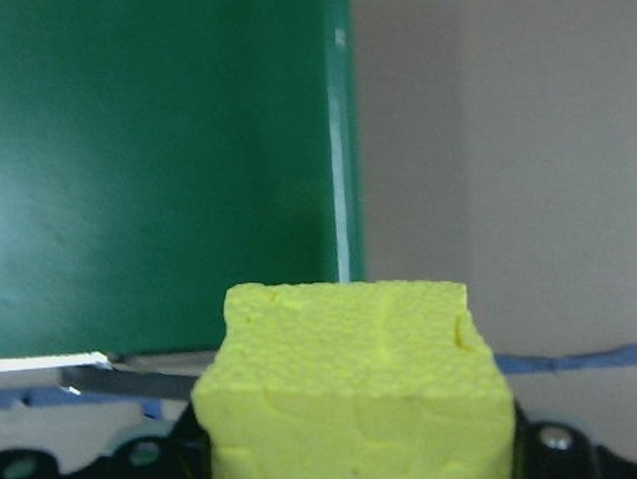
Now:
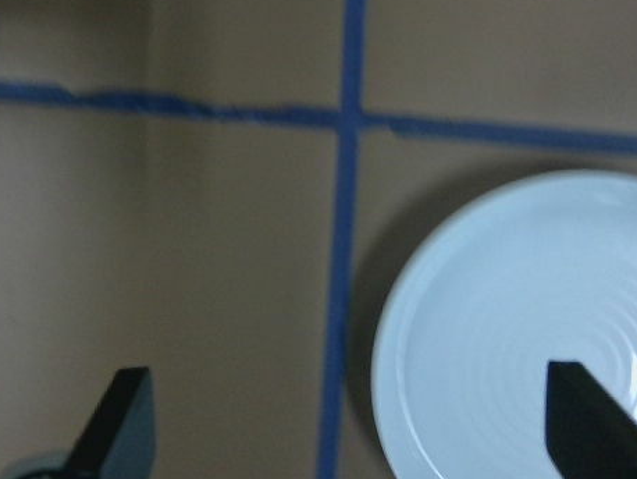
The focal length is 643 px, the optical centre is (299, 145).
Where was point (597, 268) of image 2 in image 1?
out of view
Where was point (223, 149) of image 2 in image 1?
hidden
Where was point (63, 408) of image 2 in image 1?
out of view
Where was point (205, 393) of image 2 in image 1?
out of view
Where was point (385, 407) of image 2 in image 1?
out of view
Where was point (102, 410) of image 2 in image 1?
on the gripper
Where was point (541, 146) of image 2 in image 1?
out of view
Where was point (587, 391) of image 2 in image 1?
on the gripper
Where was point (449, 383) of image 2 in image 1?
out of view
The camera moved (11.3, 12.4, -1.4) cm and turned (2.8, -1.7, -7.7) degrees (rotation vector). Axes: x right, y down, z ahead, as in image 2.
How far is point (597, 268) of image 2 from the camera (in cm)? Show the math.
Match in image 1: out of view, so can't triangulate
Estimated depth ≈ 30.1 cm
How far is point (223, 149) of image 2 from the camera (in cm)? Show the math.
Match in image 1: hidden, so can't triangulate
Estimated depth ≈ 30.7 cm
